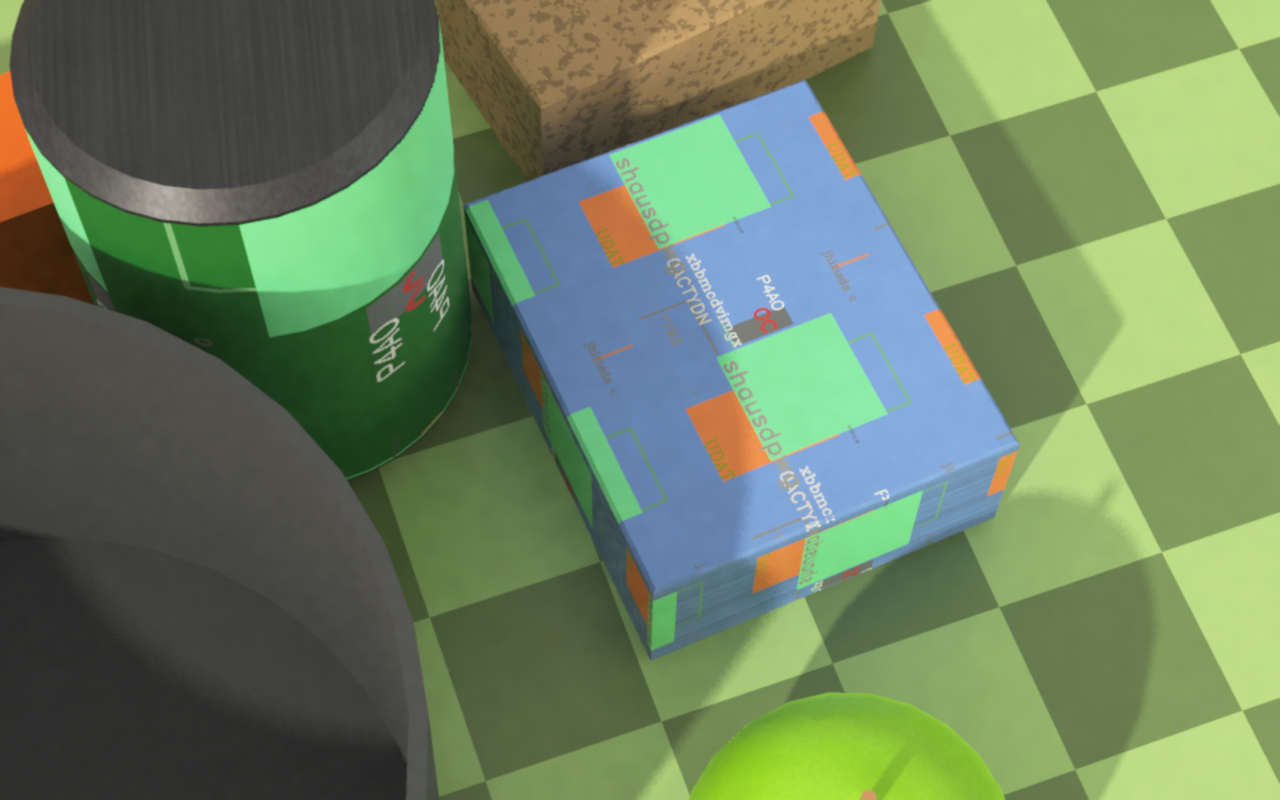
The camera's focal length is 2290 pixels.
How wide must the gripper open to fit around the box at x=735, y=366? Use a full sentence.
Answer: The box at x=735, y=366 is roughly 3.2 inches across.
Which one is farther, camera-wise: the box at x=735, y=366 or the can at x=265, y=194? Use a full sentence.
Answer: When the box at x=735, y=366 and the can at x=265, y=194 are compared by camera distance, the farther is the box.
